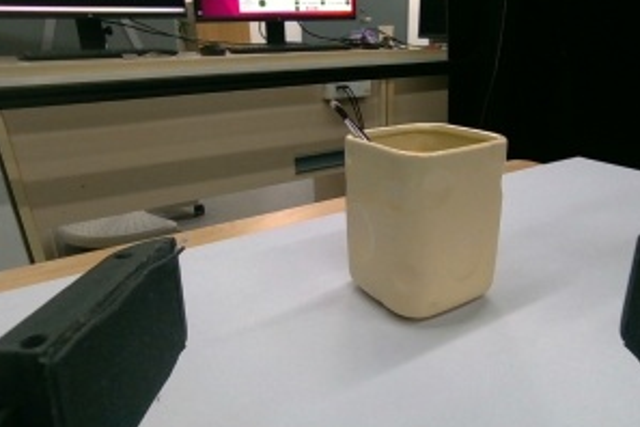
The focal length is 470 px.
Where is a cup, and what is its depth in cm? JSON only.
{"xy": [423, 175], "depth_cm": 25.6}
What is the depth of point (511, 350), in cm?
27.0
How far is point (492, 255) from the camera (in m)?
0.306
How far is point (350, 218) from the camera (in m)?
0.313
